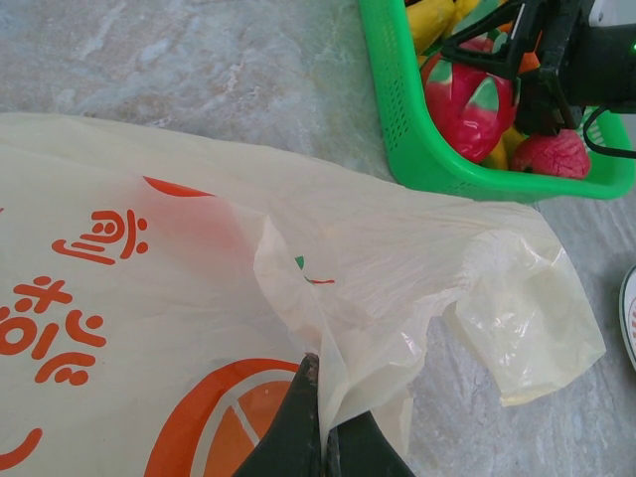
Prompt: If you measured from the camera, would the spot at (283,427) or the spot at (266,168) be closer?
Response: spot at (283,427)

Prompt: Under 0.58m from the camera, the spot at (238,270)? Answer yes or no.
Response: Yes

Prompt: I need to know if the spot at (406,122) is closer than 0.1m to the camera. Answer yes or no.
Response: No

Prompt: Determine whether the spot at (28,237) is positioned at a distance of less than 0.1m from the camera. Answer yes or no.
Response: No

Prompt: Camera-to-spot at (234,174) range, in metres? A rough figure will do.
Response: 0.28

